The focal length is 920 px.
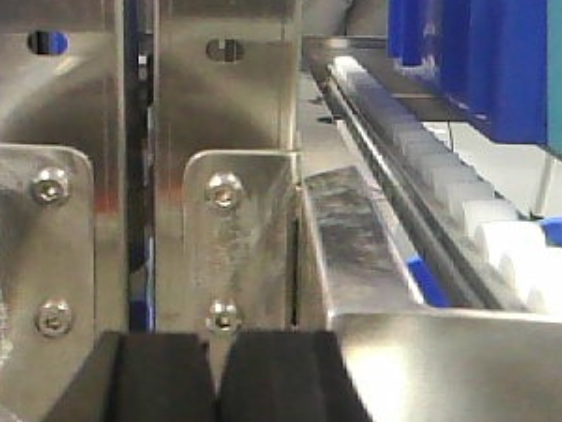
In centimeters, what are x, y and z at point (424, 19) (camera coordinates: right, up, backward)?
(11.7, 15.6, -76.0)

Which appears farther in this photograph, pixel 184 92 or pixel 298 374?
pixel 184 92

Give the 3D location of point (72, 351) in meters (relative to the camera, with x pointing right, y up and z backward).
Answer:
(-0.071, -0.048, -0.317)

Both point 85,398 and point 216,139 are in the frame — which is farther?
point 216,139

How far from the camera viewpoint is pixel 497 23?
0.54 meters

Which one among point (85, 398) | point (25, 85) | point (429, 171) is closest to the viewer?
point (85, 398)

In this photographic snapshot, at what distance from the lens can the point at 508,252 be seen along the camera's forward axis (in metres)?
0.36

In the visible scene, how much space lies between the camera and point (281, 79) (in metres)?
0.30

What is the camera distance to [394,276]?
8.66 inches

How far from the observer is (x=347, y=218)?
254 millimetres

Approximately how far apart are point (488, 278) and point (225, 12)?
0.15 m

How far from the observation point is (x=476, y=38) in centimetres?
57.1

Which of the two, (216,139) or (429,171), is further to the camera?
(429,171)

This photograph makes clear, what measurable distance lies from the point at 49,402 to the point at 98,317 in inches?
1.48

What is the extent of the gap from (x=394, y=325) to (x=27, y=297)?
6.13 inches

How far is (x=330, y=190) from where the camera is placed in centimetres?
26.6

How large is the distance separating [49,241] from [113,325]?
0.121 ft

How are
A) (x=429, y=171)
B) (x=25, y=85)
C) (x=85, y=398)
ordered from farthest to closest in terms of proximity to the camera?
(x=429, y=171) > (x=25, y=85) > (x=85, y=398)

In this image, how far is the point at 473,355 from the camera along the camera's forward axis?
20.0cm

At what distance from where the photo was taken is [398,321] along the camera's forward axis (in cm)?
19.9

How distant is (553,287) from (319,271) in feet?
0.40

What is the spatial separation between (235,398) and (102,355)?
0.02 m

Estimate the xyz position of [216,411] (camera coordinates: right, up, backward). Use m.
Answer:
(-0.007, -0.020, -0.096)
